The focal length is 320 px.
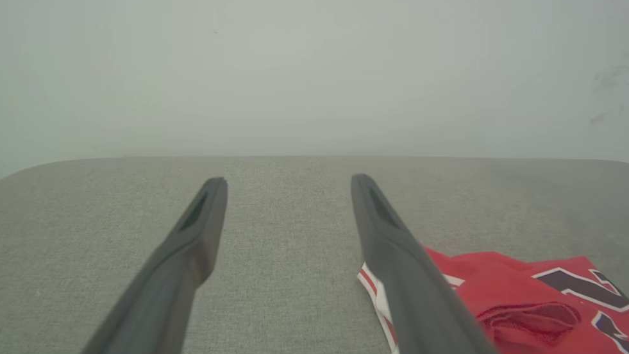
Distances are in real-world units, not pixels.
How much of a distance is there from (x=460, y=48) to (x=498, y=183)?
312 millimetres

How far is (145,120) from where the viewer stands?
0.62 meters

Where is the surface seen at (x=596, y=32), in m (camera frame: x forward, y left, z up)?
(0.618, -0.570, 0.292)

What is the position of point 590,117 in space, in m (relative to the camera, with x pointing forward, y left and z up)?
(0.717, -0.632, 0.136)

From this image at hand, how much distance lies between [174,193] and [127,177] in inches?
3.41

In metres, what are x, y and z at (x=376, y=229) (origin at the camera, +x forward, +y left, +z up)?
(0.083, -0.016, -0.014)

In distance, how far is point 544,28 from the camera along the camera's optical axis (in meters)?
0.60

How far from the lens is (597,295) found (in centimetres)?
25.1

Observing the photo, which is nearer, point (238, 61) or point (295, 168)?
point (295, 168)

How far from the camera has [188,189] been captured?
0.39 m

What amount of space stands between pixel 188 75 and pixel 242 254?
0.43 meters

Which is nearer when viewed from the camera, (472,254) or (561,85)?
(472,254)

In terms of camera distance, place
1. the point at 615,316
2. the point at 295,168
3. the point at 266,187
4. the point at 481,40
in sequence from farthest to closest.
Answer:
the point at 481,40 > the point at 295,168 > the point at 266,187 > the point at 615,316

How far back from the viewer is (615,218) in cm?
38.3

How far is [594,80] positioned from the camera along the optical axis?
0.67 metres

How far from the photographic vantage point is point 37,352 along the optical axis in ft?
0.69

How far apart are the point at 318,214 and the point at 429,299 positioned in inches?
11.48

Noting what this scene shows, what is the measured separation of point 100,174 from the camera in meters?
0.42

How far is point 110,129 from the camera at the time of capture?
627 millimetres

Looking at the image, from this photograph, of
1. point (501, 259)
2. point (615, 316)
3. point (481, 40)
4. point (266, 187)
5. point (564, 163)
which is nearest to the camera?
point (615, 316)

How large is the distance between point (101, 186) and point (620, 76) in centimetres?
100.9

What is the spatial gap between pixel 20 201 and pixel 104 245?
170mm

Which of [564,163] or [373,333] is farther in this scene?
[564,163]
